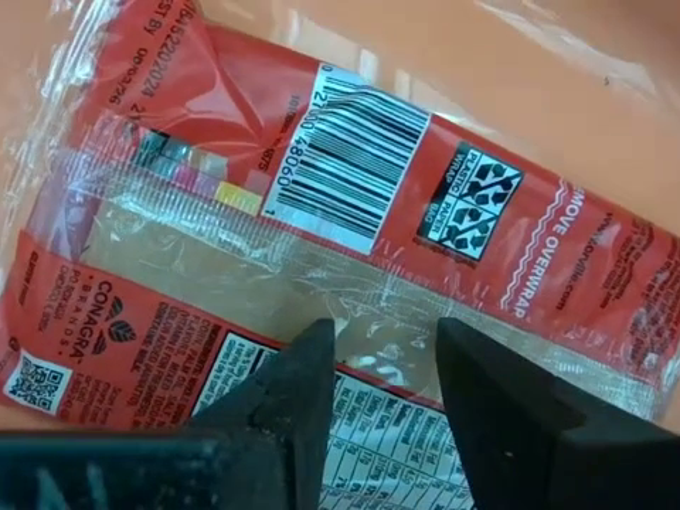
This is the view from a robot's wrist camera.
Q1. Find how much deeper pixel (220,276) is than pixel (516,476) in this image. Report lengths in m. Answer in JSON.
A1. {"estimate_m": 0.042}

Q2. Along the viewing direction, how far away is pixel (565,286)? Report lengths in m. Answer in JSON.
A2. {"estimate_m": 0.122}

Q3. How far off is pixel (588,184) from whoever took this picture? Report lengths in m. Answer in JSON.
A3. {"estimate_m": 0.125}

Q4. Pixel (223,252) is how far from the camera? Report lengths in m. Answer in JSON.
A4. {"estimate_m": 0.109}

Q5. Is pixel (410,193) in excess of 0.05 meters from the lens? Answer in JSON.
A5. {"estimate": true}

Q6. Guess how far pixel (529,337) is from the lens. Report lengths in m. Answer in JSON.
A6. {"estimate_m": 0.120}

